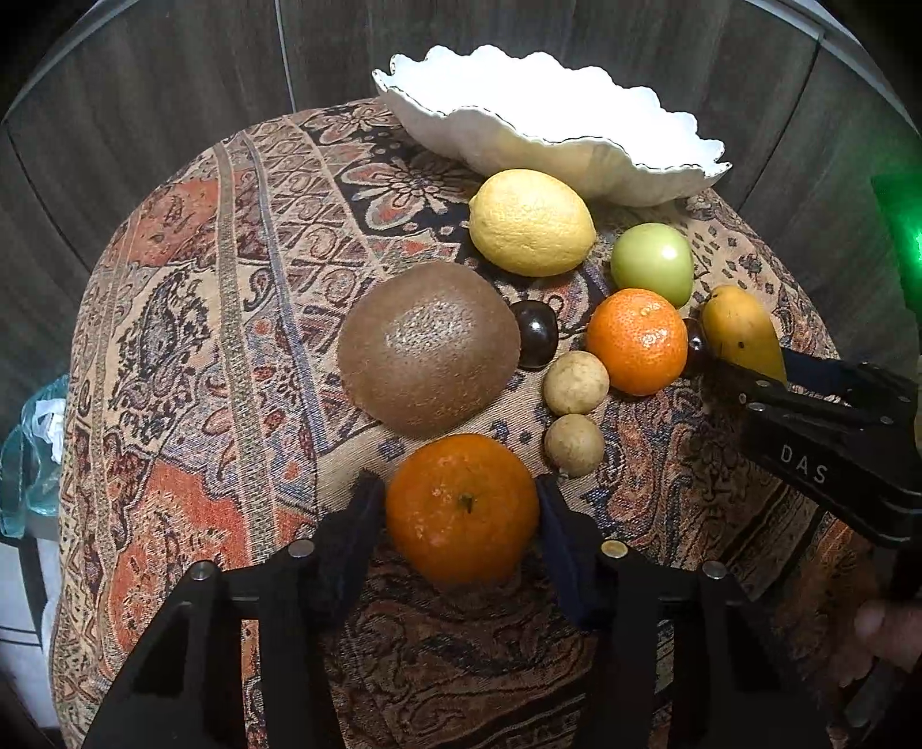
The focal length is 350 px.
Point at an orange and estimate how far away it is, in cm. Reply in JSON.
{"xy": [462, 500], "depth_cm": 9.0}
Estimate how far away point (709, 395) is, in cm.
15.0
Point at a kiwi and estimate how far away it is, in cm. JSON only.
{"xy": [430, 344], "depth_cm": 10.7}
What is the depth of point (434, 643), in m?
0.100
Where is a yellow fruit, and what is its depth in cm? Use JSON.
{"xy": [533, 227], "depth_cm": 14.0}
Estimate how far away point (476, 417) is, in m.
0.140
